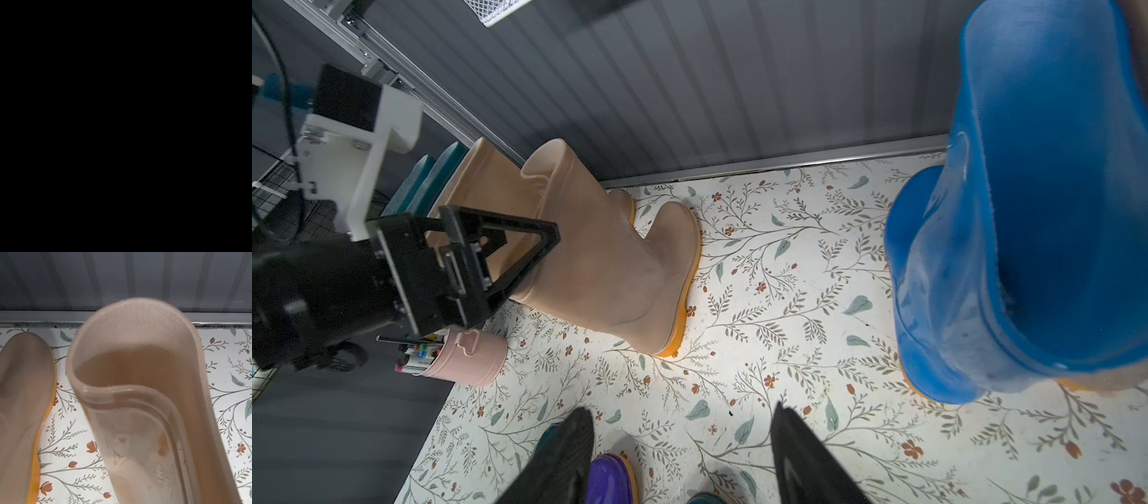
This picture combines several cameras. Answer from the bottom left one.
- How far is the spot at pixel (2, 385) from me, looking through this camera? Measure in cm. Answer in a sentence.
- In camera coordinates, the spot at pixel (2, 385) has a depth of 32.5 cm.
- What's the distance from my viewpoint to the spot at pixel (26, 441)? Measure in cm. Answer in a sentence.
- From where the picture was taken, the spot at pixel (26, 441) is about 32.2 cm away.
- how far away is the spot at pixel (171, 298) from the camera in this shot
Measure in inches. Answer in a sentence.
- Measured from the camera, the spot at pixel (171, 298) is 17.1 in away.
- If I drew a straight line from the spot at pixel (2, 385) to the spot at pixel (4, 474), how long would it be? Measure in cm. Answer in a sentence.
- The real-world distance between the spot at pixel (2, 385) and the spot at pixel (4, 474) is approximately 9.7 cm.
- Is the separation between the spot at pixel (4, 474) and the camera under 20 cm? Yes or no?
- No
